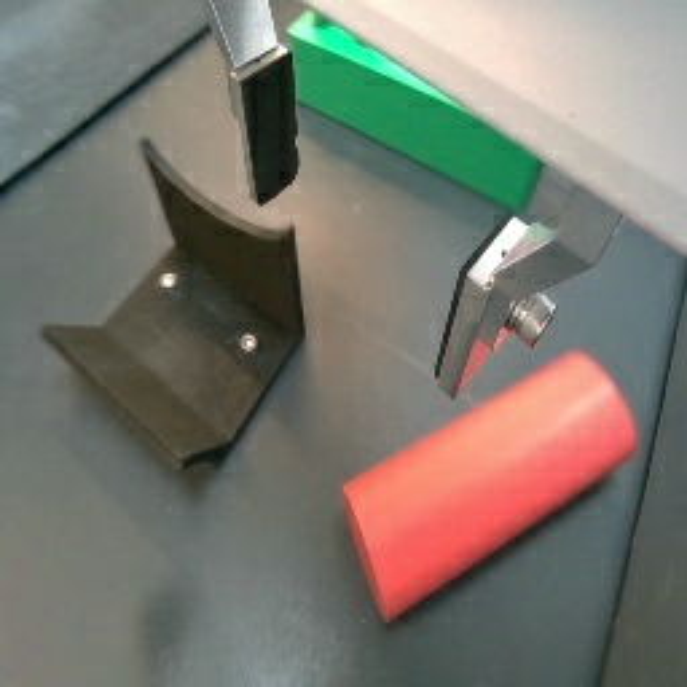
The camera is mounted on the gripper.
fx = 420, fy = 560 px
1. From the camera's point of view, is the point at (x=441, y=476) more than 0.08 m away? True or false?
true
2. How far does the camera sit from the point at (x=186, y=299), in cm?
29.7 cm
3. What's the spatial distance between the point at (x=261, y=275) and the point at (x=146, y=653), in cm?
16.7 cm
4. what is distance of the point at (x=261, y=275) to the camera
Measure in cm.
26.7 cm
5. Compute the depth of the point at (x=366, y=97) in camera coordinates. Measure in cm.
36.1 cm
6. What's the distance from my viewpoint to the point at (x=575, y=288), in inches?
11.8 in
